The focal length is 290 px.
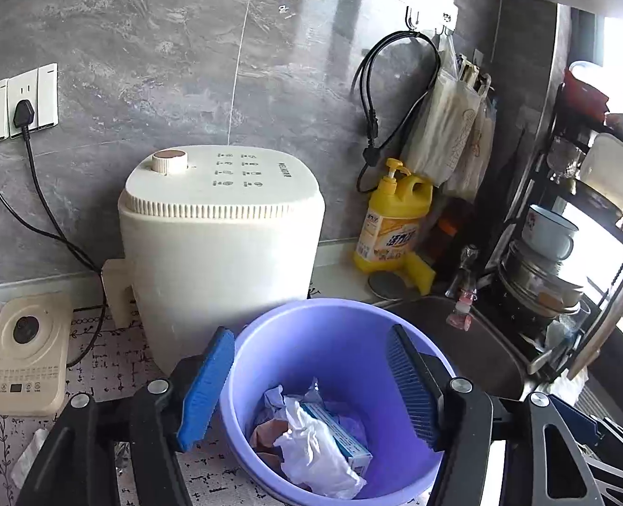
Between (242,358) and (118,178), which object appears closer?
(242,358)

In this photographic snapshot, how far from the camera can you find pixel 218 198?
213mm

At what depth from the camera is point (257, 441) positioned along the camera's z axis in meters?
0.240

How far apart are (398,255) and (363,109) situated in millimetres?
306

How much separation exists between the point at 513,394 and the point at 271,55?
0.709 metres

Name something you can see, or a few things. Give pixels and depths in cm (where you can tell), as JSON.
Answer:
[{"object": "round lilac plastic bucket", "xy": [407, 481]}, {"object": "crumpled white tissue wad", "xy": [316, 449], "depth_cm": 19.5}, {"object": "small blue-and-white carton", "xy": [346, 444], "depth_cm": 20.9}, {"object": "patterned desk", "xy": [234, 505]}]

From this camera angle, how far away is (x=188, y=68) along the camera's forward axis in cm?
30.3

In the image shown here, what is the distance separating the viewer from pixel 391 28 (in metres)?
0.380

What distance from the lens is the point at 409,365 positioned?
0.091 meters

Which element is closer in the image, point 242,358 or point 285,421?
point 242,358

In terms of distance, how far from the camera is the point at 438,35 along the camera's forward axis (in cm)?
41.5

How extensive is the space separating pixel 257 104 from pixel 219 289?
0.288 meters

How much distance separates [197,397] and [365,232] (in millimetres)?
521

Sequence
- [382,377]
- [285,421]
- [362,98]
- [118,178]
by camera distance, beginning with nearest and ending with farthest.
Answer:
1. [285,421]
2. [382,377]
3. [118,178]
4. [362,98]

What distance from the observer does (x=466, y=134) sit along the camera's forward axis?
476mm

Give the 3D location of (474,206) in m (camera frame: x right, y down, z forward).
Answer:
(0.382, -0.111, 0.593)

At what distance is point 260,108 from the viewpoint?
15.15 inches

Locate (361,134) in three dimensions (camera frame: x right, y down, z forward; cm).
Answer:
(9.0, -21.5, 48.6)
